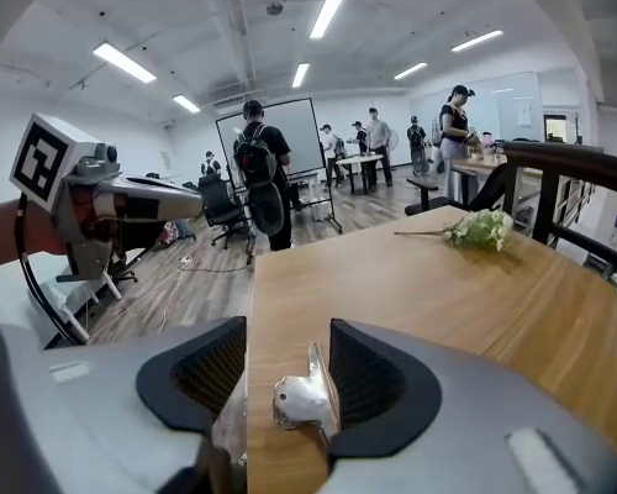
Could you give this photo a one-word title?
Workshop

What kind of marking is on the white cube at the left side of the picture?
A black-and-white square marker pattern

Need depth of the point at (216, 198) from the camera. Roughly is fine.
9 feet.

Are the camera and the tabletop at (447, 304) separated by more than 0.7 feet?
Yep.

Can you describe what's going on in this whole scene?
A gripper with dark, textured pads is held over the edge of a wooden table, with a silver metal clip between its jaws. Behind it is a bright room with white walls and strip lights, where several people in caps are standing around, some near tables. A large whiteboard on a stand is in the middle of the room.

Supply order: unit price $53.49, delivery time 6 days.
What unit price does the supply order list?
$53.49

